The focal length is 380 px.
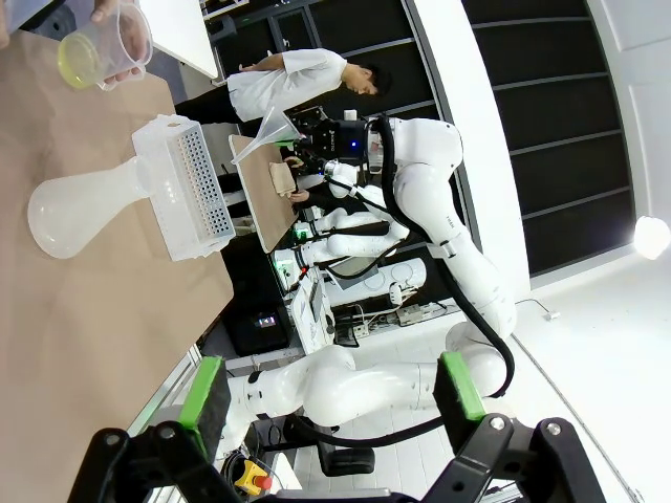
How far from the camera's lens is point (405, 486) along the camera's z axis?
2.479 m

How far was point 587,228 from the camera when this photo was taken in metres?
4.646

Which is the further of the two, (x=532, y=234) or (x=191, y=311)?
(x=532, y=234)

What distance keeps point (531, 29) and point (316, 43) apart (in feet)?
9.686

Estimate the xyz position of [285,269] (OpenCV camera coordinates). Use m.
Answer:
(-0.250, 0.062, 1.933)

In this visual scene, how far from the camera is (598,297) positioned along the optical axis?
3953 mm

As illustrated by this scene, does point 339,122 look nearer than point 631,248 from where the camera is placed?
Yes

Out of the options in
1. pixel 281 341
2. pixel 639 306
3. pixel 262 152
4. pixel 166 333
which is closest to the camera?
pixel 166 333

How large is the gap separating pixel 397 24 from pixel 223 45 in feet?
7.967

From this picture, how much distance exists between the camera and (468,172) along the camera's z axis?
175.73 inches

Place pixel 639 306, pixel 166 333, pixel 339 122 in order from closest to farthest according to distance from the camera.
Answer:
pixel 166 333 < pixel 339 122 < pixel 639 306

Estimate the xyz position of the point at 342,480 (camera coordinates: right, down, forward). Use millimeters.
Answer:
(62, 1759, 2644)

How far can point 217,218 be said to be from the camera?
86.2cm

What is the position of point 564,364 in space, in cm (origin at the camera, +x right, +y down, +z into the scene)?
(229.7, 106.3, 320.3)

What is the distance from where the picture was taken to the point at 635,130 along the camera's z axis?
3.848 meters

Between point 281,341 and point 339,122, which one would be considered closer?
point 339,122

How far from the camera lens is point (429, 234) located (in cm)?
60.3

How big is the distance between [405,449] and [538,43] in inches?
200.75

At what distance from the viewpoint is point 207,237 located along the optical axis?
872 millimetres

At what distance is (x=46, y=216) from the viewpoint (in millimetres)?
365

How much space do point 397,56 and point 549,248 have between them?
337.7cm

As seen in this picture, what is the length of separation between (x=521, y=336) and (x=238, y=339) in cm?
308.1

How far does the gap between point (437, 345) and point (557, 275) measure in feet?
7.101
